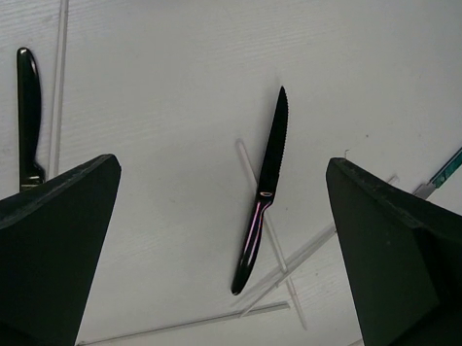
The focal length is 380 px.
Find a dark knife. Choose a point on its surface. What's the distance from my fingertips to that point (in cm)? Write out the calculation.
Where the fingertips would meet: at (223, 163), depth ≈ 14.9 cm
Dark knife: at (270, 170), depth ≈ 37.3 cm
Ahead = object depth − fingertip depth = 37.3 − 14.9 = 22.4 cm
Right of the fingertips ≈ 3.8 cm
Down from the fingertips ≈ 3.2 cm
Distance = √(ahead² + right² + down²) = √(22.4² + 3.8² + 3.2²) = 22.9 cm
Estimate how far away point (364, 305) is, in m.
0.110
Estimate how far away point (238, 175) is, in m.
0.377
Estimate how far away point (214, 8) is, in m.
0.350
